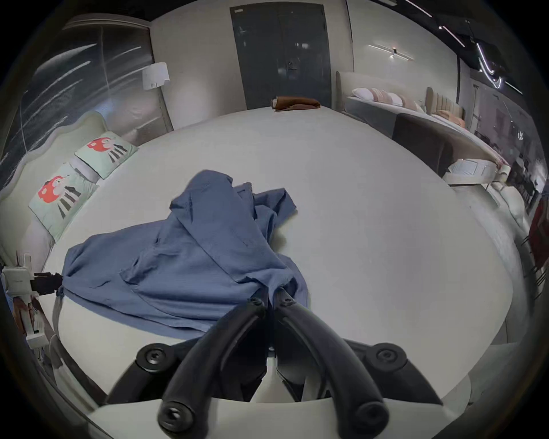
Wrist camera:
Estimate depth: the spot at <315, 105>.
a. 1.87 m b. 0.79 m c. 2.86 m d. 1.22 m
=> b. 0.79 m
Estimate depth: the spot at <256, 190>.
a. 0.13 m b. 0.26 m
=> b. 0.26 m
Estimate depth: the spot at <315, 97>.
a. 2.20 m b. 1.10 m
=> a. 2.20 m
